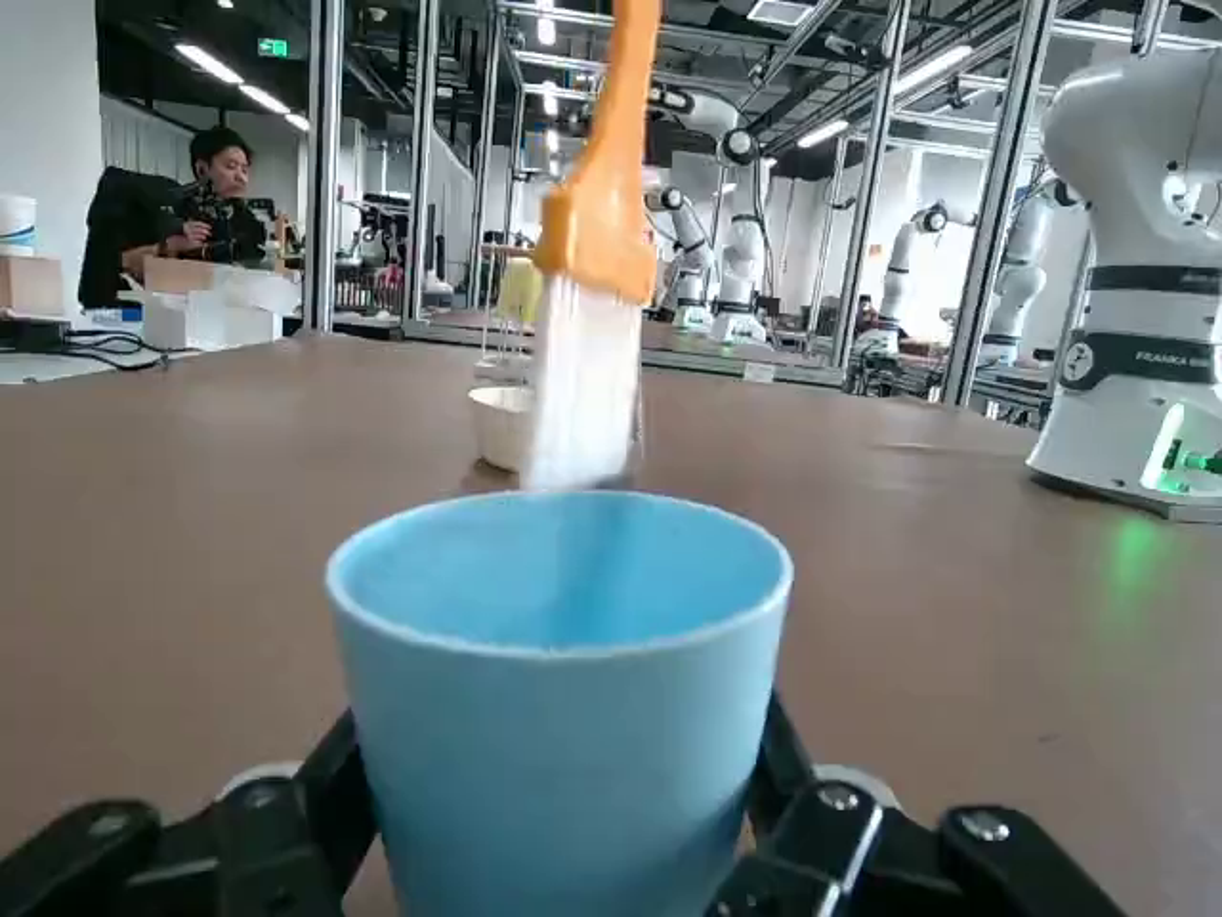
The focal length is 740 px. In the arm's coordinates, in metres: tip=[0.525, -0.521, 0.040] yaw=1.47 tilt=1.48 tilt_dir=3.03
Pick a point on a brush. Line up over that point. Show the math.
Brush: pixel (596, 258)
Where the gripper would land: (575, 709)
Offset right in the picture ~ -0.005 m (measured in the arm's xy plane; from this camera angle, the point appears right of the landing spot)
Offset up in the picture ~ 0.015 m
Picture right, in the arm's axes = (cos(yaw), sin(yaw)) = (cos(1.47), sin(1.47)) = (0.101, 0.995)
Picture up, in the arm's axes = (-sin(yaw), cos(yaw)) = (-0.995, 0.101)
Move = offset right * picture right + offset up * picture up = -0.005 * (0.101, 0.995) + 0.015 * (-0.995, 0.101) = (-0.015, -0.003) m
Goal = tip + move = (0.525, -0.521) + (-0.015, -0.003) = (0.510, -0.524) m
Distance to move = sqrt((-0.015)**2 + (-0.003)**2) = 0.015 m
Lined up before the move (within 0.02 m)? 0.015 < 0.02, so yes
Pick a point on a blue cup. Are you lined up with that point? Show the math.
Blue cup: pixel (562, 654)
Where the gripper would land: (575, 709)
Offset right in the picture ~ -0.002 m
Offset up in the picture ~ -0.058 m (measured in the arm's xy plane; from this camera angle, the point appears above the landing spot)
Picture right, in the arm's axes = (cos(yaw), sin(yaw)) = (cos(1.47), sin(1.47)) = (0.101, 0.995)
Picture up, in the arm's axes = (-sin(yaw), cos(yaw)) = (-0.995, 0.101)
Move = offset right * picture right + offset up * picture up = -0.002 * (0.101, 0.995) + (-0.058) * (-0.995, 0.101) = (0.058, -0.008) m
Goal = tip + move = (0.525, -0.521) + (0.058, -0.008) = (0.583, -0.529) m
Distance to move = sqrt(0.058**2 + (-0.008)**2) = 0.059 m
Lined up (within 0.02 m)? 0.059 >= 0.02, so no
